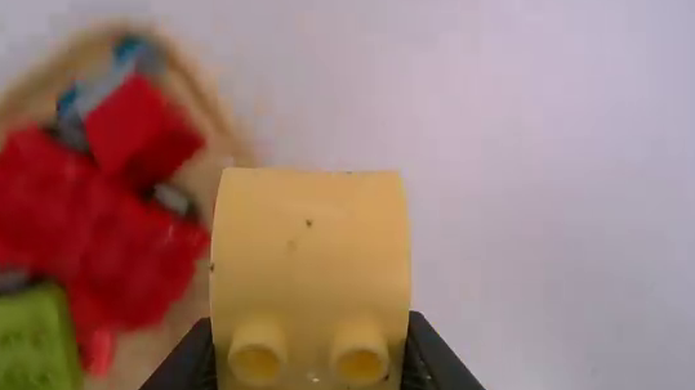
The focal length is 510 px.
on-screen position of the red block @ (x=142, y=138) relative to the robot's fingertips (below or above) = above
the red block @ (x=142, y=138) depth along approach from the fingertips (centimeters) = 10.7
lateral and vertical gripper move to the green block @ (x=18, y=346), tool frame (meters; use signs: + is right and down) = [-0.119, 0.086]
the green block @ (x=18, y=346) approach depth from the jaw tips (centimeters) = 8.0
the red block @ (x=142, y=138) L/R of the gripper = left
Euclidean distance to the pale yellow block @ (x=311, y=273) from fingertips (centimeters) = 2.4
